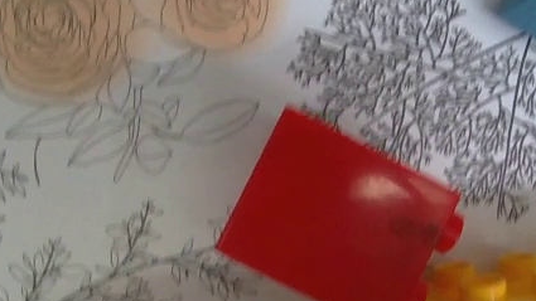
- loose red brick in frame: yes
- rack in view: no
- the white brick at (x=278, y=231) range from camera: white brick not found
